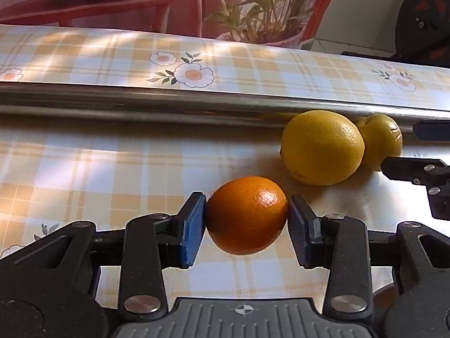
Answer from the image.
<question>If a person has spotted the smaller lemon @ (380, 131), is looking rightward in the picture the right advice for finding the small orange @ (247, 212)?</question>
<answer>no</answer>
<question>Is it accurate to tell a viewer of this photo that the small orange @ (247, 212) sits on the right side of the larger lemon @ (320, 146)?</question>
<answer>no</answer>
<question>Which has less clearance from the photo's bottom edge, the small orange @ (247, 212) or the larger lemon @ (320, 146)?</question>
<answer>the small orange</answer>
